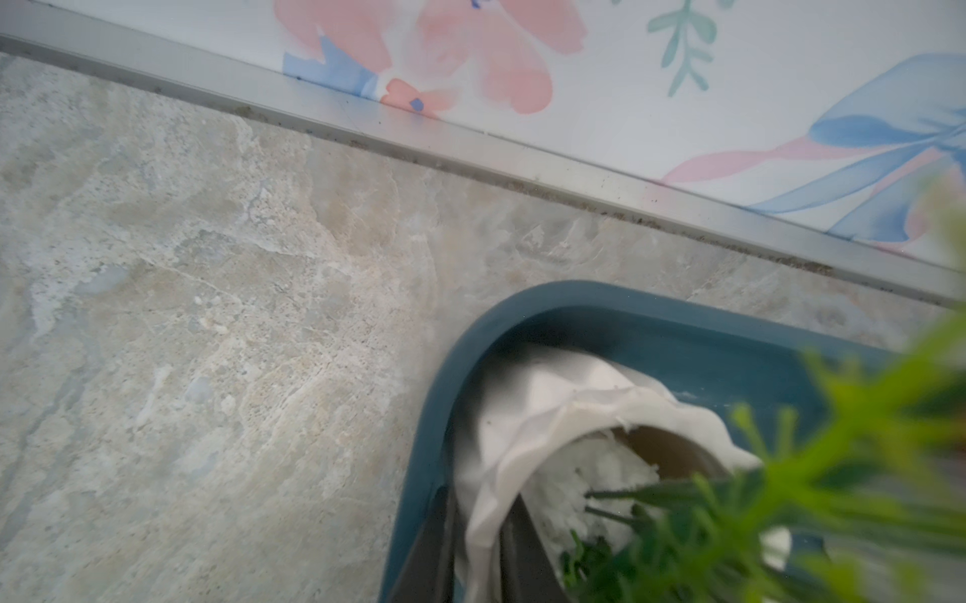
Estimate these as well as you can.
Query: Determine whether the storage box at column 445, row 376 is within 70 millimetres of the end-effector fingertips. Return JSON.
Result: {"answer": true}
